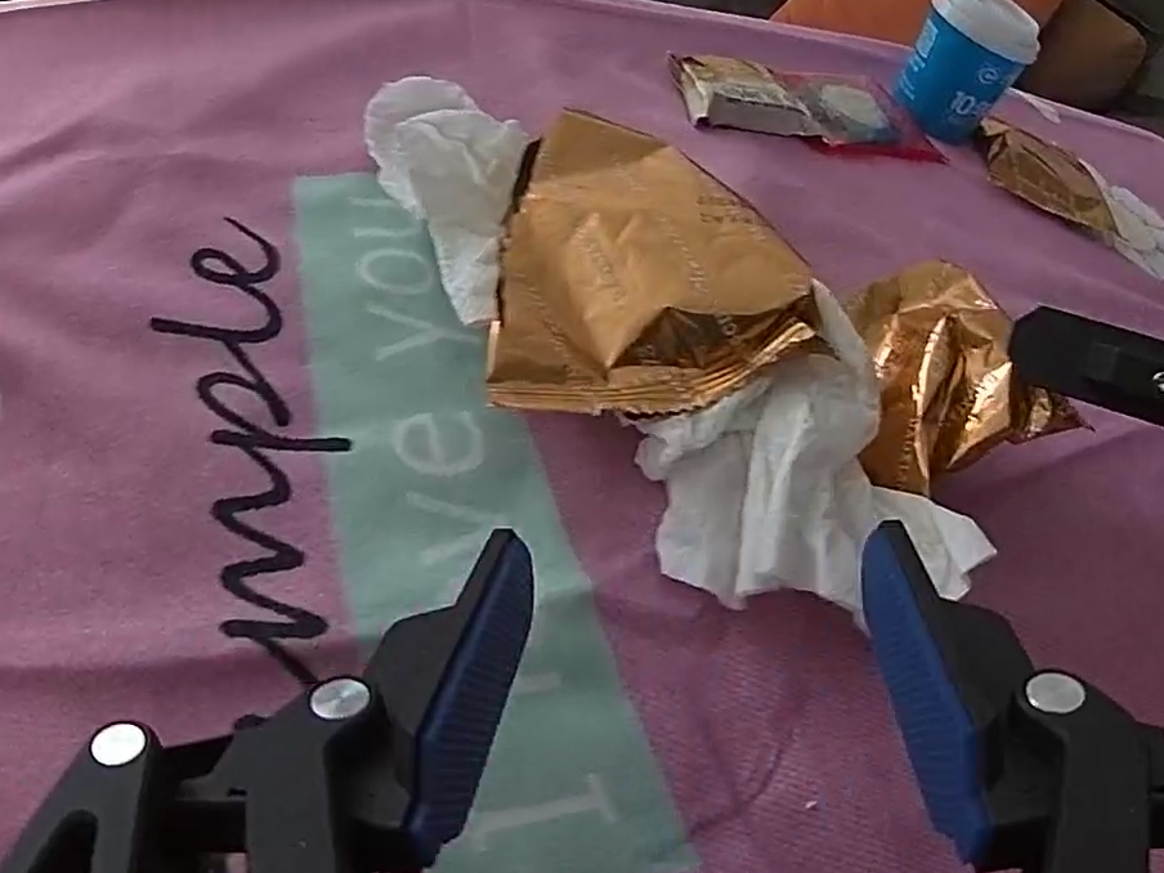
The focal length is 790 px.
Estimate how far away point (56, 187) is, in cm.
16.0
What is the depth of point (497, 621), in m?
0.10
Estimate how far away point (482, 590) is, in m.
0.10
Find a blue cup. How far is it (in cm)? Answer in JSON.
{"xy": [977, 41], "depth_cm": 34.1}
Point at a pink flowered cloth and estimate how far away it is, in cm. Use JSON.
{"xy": [26, 192], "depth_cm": 15.4}
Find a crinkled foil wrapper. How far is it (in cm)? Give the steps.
Location: (648, 291)
Edges: (502, 256), (810, 281)
Apparent size = √((810 - 502)² + (281 - 256)²) = 309 px
Real size ≈ 6.9 cm
Depth = focal length × real size / apparent size = 790 × 6.9 / 309 = 17.6 cm
